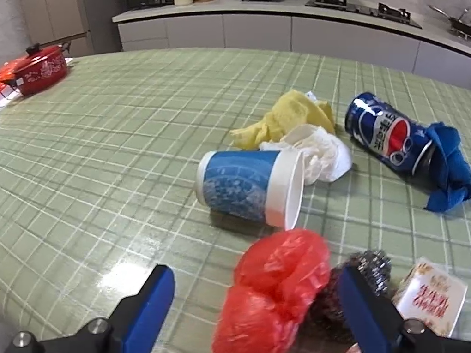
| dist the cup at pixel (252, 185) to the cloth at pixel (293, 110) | 12.9 cm |
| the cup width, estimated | 5.6 cm |
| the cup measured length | 9.2 cm |
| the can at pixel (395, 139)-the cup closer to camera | the cup |
